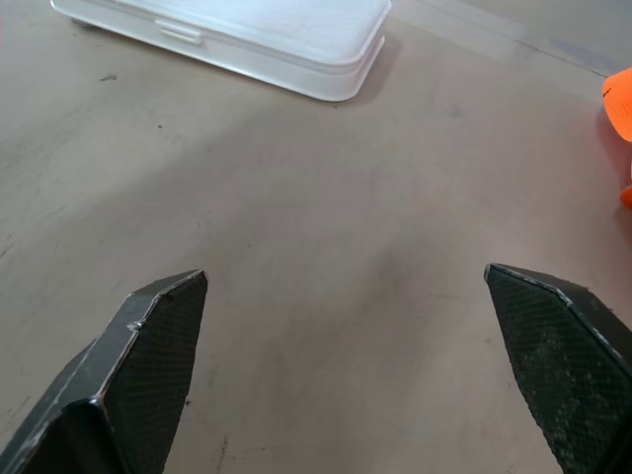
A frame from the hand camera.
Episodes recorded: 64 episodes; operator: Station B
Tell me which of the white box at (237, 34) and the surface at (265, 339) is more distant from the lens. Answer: The white box at (237, 34).
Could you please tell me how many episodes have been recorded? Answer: 64 episodes
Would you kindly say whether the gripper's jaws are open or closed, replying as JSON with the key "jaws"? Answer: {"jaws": "open"}
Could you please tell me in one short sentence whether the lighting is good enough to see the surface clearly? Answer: Yes, the light is soft but bright enough to show the marks and scuffs on the surface.
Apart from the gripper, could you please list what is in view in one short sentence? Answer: There is a whitish plastic case and something bright orange at the right edge, both on a scuffed greyish-brown surface.
